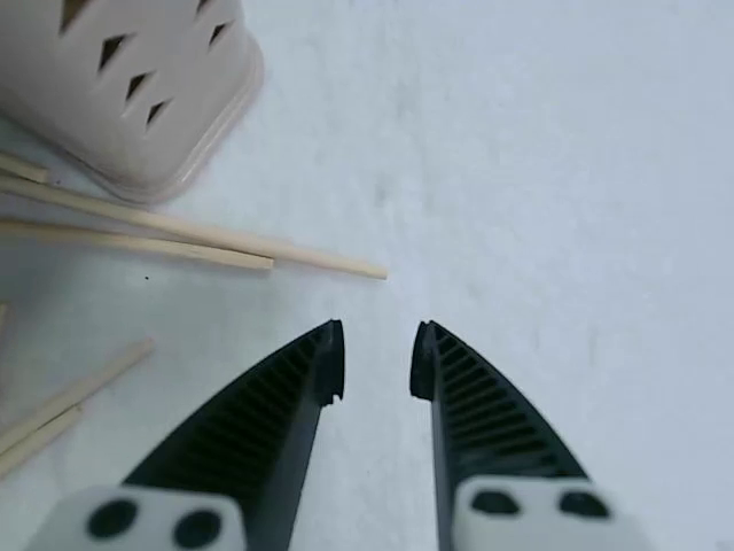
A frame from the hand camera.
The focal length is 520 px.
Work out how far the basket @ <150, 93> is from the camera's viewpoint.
129 millimeters from the camera.

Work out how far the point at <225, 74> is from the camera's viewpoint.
164 millimeters from the camera.

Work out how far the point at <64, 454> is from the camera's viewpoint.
170 millimeters from the camera.

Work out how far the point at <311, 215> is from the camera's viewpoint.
190 millimeters from the camera.

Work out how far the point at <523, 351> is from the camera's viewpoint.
198 millimeters from the camera.

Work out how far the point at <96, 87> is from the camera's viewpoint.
108 millimeters from the camera.

